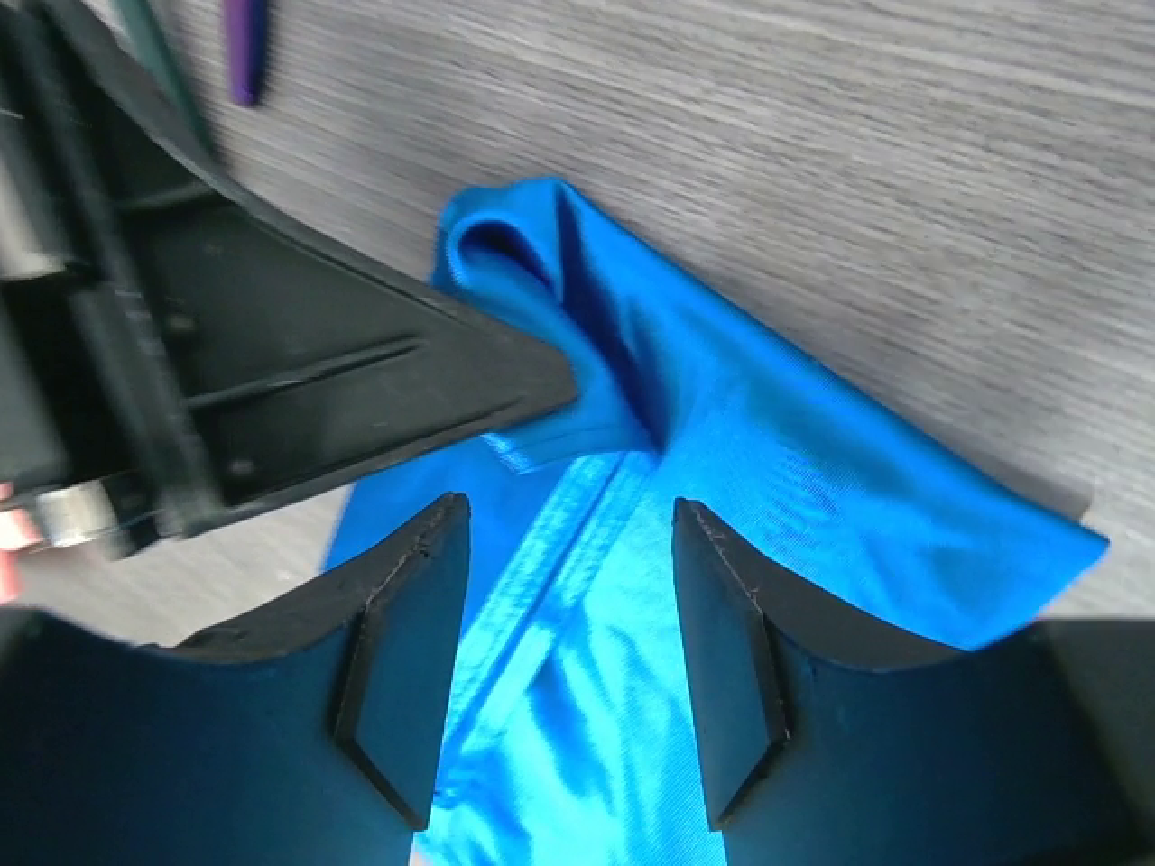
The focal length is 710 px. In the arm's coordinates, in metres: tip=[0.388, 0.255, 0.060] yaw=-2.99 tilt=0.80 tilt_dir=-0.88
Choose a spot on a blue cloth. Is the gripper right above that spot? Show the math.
Blue cloth: at (567, 756)
Spot straight below the gripper: (644, 470)
Offset right in the image ≈ -0.028 m
Offset up in the image ≈ -0.103 m
Image right, in the arm's axes = (cos(yaw), sin(yaw)) = (cos(-2.99), sin(-2.99)) = (-0.989, -0.151)
Image up, in the arm's axes = (-sin(yaw), cos(yaw)) = (0.151, -0.989)
Move = offset right * image right + offset up * image up = -0.028 * (-0.989, -0.151) + (-0.103) * (0.151, -0.989) = (0.012, 0.106) m
New position = tip + move = (0.388, 0.255) + (0.012, 0.106) = (0.400, 0.361) m
Length of the move = sqrt(0.012^2 + 0.106^2) = 0.107 m
Lined up (within 0.02 m)? 0.107 >= 0.02, so no
